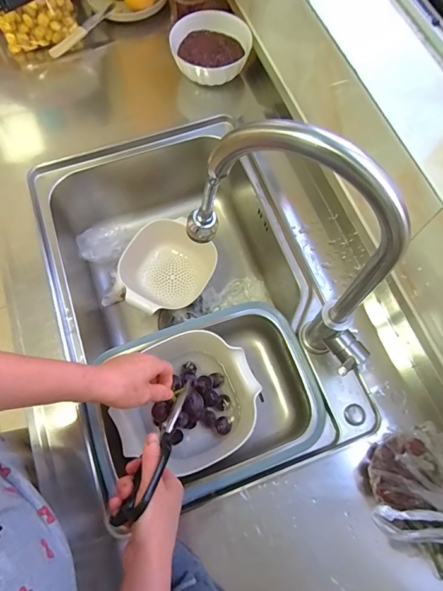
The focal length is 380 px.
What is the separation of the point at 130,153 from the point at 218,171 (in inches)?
18.07

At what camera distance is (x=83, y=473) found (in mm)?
630

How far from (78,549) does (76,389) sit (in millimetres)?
290

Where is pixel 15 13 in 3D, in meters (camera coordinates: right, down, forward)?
(-0.411, -0.563, 0.763)

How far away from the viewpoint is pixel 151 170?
85.7 cm

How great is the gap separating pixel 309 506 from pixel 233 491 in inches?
4.20

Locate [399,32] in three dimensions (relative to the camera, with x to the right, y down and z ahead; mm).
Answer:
(257, -380, 553)

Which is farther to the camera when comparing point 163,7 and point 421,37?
point 163,7

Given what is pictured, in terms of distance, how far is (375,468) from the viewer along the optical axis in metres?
0.519

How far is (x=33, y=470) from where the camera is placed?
0.580 meters

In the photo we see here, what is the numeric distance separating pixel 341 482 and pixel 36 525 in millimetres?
388

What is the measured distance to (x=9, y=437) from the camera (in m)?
0.600

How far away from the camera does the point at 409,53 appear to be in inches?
21.20

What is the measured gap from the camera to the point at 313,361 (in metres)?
0.610

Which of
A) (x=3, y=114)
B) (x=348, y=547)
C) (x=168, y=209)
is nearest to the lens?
(x=348, y=547)

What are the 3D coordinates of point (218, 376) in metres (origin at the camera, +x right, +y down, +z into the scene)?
(-0.005, 0.139, 0.659)

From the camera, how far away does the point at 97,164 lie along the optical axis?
2.488ft

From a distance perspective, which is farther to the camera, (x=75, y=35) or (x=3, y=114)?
(x=3, y=114)

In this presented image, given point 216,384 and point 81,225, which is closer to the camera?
point 216,384

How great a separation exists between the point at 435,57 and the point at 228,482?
0.670 meters

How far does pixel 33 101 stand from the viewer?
3.292 ft

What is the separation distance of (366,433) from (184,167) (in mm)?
673

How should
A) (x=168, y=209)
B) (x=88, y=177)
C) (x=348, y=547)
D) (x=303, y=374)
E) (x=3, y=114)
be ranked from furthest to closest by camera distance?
(x=3, y=114) → (x=168, y=209) → (x=88, y=177) → (x=303, y=374) → (x=348, y=547)
